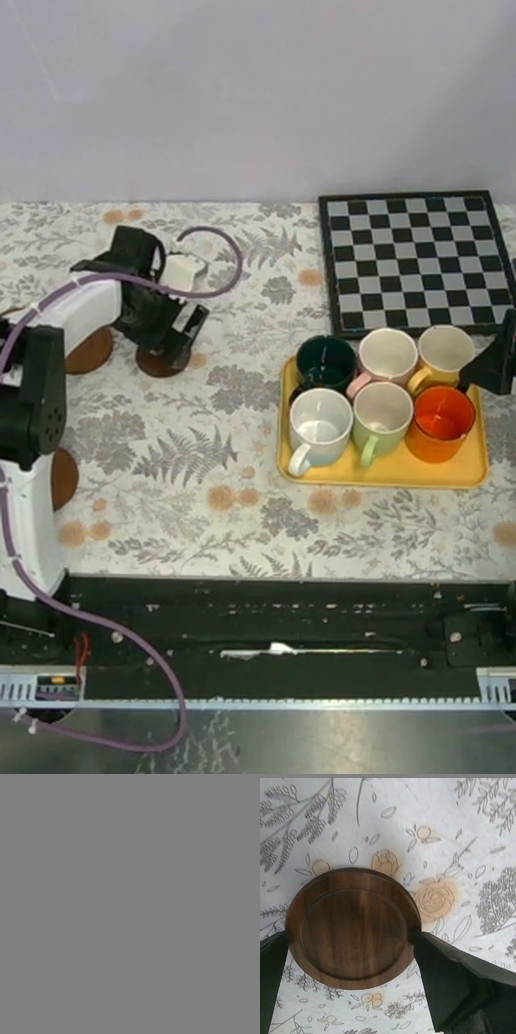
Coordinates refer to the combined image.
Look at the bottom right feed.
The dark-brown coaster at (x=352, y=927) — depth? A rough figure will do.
147 millimeters
